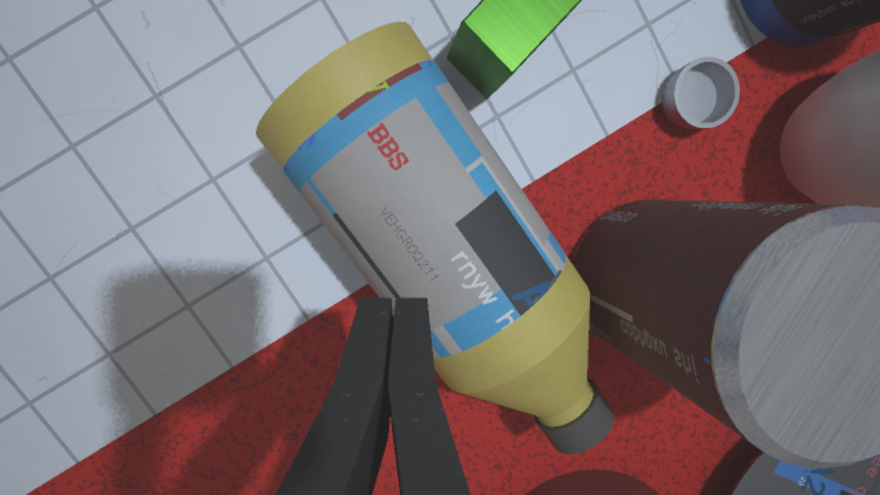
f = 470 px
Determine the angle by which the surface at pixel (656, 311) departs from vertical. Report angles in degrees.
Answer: 0°
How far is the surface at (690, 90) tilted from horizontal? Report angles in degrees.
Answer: 0°
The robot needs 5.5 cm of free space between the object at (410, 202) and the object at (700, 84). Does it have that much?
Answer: Yes
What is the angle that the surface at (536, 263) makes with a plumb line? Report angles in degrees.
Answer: 56°
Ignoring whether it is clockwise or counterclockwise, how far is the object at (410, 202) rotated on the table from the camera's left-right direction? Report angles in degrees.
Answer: 54°
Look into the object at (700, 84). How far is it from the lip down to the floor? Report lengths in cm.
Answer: 1.1 cm
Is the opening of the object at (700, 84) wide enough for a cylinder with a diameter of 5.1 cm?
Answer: No
